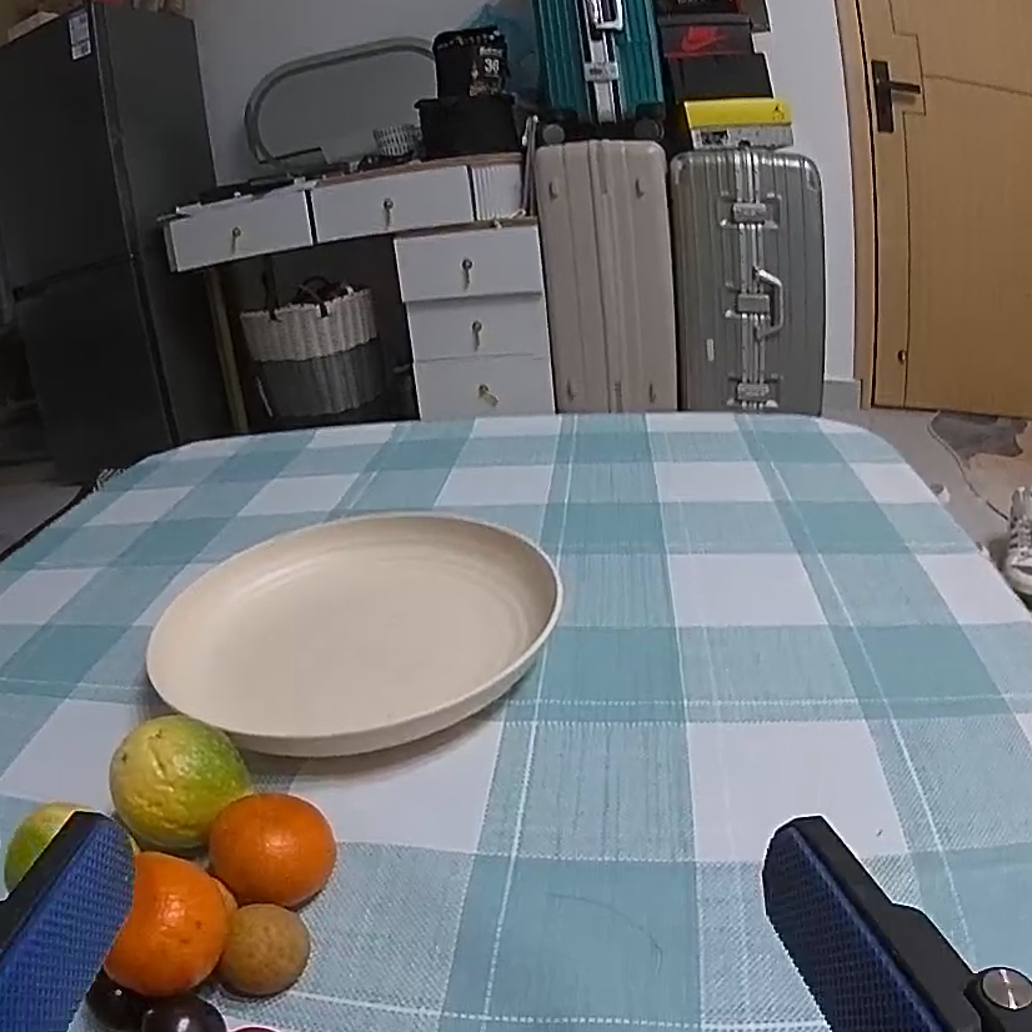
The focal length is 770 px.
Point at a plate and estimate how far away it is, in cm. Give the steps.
Position in the image: (347, 636)
Edge pixels: (153, 686), (559, 584)
Span in the image = √((559 − 153)² + (686 − 584)²) = 419 px
Physical span ≈ 19.3 cm
Distance = focal length × physical span ÷ span in the image = 770 × 19.3 ÷ 419 = 35.5 cm
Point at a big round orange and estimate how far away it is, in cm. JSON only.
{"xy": [271, 845], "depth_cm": 22.7}
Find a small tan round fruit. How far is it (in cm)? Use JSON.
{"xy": [264, 958], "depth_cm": 20.0}
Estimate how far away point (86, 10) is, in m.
1.385
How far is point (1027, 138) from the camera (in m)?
1.412
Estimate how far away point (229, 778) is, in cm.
25.5
